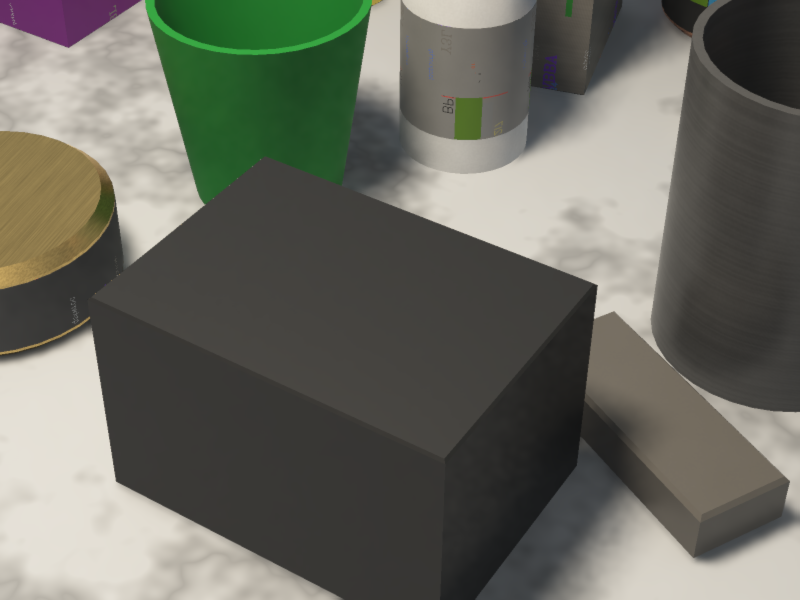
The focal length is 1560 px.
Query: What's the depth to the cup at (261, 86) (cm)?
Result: around 50.5 cm
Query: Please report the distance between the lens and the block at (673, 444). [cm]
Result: around 44.7 cm
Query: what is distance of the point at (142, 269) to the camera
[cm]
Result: around 42.1 cm
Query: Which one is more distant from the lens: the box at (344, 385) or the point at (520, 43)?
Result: the point at (520, 43)
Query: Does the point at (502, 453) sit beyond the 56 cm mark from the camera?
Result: nope
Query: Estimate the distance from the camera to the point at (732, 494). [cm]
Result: around 43.3 cm
